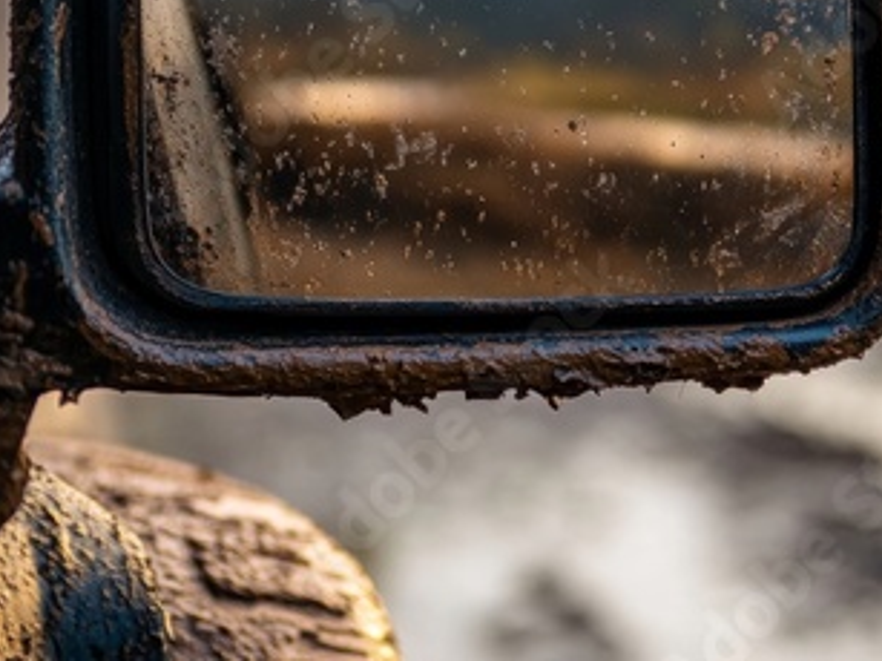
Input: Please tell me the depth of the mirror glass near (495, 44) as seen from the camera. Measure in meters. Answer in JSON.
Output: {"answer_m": 0.859}
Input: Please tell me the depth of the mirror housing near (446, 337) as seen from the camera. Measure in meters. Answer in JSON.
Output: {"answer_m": 0.836}
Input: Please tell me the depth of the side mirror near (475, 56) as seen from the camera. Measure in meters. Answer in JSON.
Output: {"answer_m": 0.862}
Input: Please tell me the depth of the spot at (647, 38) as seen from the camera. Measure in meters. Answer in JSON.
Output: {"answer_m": 0.863}
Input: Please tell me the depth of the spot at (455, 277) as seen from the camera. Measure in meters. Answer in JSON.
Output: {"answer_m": 0.846}
